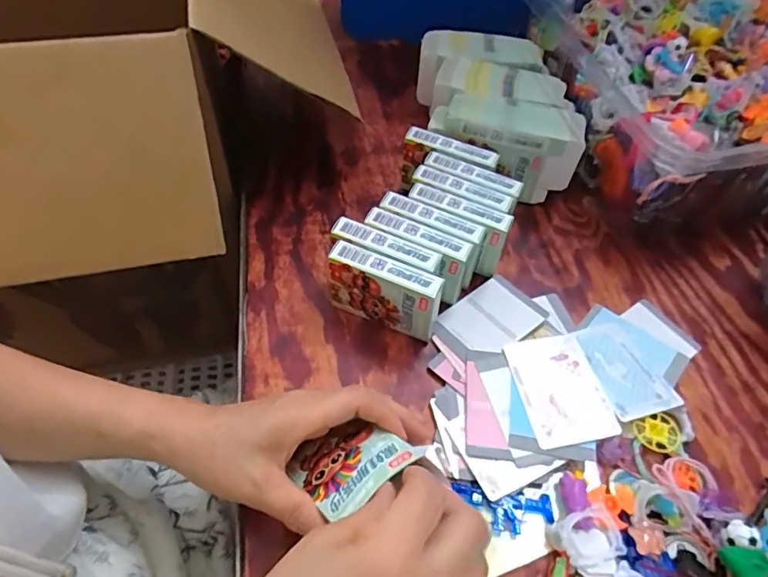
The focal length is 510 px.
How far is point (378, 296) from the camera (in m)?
0.412
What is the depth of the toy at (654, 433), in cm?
38.6
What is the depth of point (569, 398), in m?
0.400
